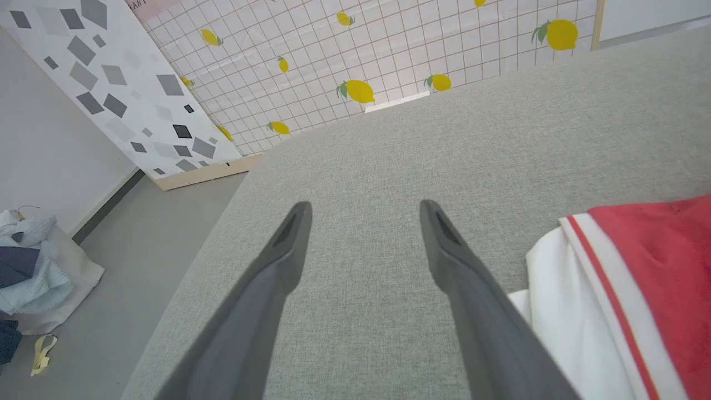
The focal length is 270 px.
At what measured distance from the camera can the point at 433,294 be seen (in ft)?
0.575

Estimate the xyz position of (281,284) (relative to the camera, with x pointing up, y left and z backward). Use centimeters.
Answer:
(-2.8, 2.1, -7.8)

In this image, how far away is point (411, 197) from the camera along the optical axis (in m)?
0.240

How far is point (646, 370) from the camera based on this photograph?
11.4 cm

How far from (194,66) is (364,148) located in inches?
34.40

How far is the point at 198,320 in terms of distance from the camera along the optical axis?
0.239 metres

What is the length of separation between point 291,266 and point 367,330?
0.392 feet

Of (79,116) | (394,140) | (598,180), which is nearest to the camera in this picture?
(598,180)

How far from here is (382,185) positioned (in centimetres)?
26.7

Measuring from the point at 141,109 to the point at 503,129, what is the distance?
1287 millimetres

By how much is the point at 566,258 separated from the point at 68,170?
2.056 metres

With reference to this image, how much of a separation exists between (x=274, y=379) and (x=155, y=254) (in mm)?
1156

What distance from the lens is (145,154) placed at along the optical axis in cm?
121.5

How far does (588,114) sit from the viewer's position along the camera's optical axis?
0.235 meters

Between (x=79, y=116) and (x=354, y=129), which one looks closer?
(x=354, y=129)

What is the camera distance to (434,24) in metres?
0.748

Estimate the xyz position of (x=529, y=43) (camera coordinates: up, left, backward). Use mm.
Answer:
(417, -499, -753)

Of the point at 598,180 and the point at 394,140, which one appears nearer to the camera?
the point at 598,180

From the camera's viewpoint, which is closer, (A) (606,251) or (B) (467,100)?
(A) (606,251)

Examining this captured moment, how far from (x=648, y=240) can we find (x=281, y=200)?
309 millimetres

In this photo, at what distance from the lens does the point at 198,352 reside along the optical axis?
0.054 meters

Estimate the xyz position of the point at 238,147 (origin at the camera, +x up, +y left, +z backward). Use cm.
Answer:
(17.8, 48.9, -113.3)

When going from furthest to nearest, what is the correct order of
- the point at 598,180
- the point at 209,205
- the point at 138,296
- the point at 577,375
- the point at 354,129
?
the point at 209,205 → the point at 138,296 → the point at 354,129 → the point at 598,180 → the point at 577,375
